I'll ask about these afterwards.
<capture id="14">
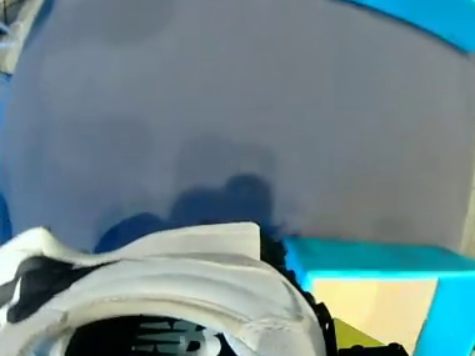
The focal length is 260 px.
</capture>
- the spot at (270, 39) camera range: 35.9 cm
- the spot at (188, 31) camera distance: 36.6 cm
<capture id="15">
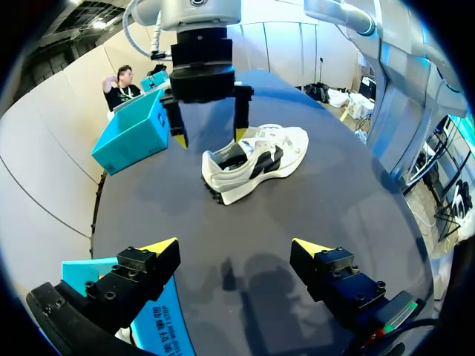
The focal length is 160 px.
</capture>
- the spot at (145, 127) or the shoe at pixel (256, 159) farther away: the spot at (145, 127)
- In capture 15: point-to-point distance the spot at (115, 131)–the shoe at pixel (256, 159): 74.5 cm
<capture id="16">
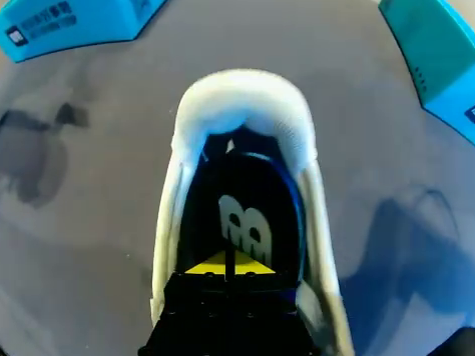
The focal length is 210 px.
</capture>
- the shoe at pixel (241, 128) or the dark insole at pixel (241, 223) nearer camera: the shoe
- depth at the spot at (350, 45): 22.1 cm
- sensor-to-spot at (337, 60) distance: 21.0 cm
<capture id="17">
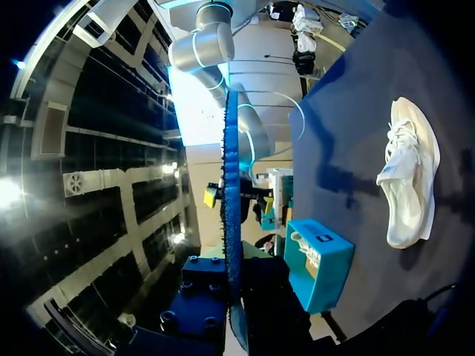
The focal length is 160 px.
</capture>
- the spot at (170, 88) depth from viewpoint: 137.4 cm
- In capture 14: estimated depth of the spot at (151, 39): 36.9 cm
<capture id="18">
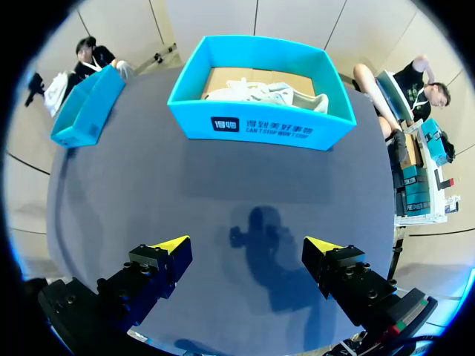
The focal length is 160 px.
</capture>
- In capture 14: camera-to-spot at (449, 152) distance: 34.5 cm
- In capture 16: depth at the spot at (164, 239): 8.1 cm
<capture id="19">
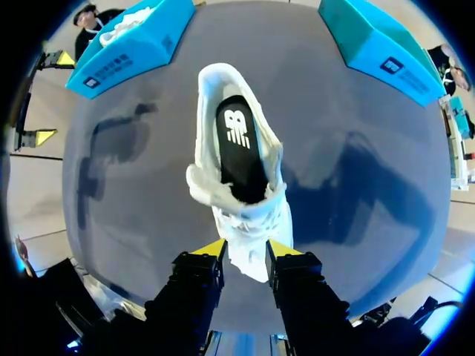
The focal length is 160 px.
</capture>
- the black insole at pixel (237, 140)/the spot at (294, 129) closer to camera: the black insole at pixel (237, 140)
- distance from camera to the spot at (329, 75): 23.3 cm
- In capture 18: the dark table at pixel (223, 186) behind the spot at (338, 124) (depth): 8.8 cm
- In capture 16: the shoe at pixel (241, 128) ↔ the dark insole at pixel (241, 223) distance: 5.0 cm
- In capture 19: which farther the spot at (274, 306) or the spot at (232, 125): the spot at (274, 306)
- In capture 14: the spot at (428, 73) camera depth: 34.3 cm
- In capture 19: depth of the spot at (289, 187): 24.0 cm
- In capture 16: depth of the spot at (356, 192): 17.3 cm
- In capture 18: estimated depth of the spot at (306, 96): 30.1 cm
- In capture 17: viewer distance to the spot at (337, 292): 37.6 cm
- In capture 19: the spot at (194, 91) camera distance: 24.6 cm
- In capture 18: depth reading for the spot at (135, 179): 34.1 cm
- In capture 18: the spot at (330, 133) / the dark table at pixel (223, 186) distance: 26.5 cm
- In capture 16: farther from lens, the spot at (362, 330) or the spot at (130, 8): the spot at (130, 8)
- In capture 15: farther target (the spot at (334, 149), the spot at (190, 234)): the spot at (334, 149)
